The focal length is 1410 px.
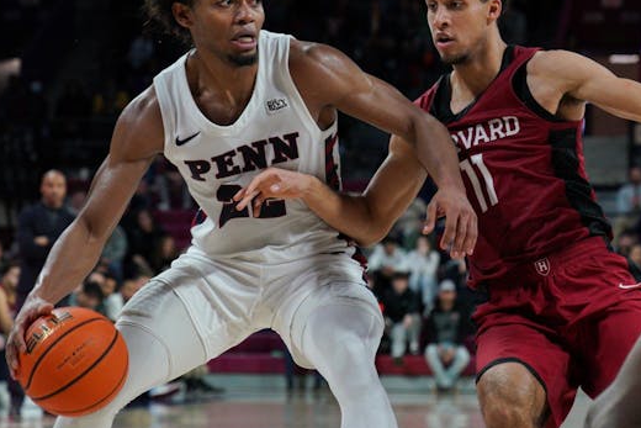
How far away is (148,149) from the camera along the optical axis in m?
4.56

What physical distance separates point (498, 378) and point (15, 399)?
10.2 meters

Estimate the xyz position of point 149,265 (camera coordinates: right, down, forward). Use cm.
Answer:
(-194, 59, 1627)

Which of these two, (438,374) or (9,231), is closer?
(438,374)

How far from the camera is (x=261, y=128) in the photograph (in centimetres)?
449

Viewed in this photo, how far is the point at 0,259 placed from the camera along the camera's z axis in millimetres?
16219

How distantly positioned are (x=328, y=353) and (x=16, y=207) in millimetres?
15887

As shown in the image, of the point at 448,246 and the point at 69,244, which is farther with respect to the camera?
the point at 69,244

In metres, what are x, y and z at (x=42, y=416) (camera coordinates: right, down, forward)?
(-2.39, 1.74, 12.33)

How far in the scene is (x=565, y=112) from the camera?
4.45 m

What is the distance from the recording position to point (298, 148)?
4519 millimetres

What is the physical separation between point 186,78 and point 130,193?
1.35 feet

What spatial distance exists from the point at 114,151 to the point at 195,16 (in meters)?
0.50

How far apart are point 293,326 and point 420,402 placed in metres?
9.87

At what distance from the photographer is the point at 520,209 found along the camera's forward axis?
4.34 m

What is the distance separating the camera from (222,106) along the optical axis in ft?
14.9

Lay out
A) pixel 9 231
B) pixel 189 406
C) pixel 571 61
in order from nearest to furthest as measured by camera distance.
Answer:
1. pixel 571 61
2. pixel 189 406
3. pixel 9 231

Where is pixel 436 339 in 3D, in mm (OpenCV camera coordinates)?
(1263, 1365, 15236)

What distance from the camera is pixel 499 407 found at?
3974mm

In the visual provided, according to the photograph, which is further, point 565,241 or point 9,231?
point 9,231

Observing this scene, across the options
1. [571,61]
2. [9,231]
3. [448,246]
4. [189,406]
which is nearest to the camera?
[448,246]

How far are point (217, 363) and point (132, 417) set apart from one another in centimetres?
453

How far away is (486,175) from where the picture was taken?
440 centimetres
